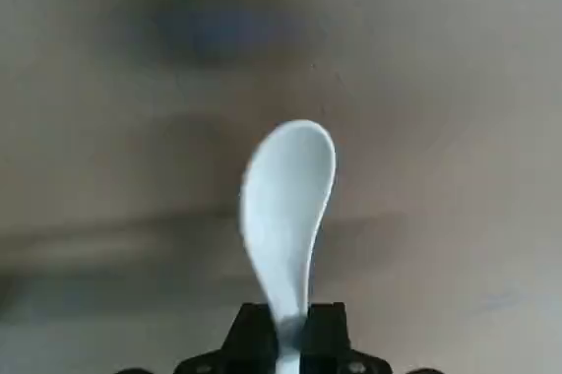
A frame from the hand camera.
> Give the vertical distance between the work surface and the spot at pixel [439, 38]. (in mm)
0 mm
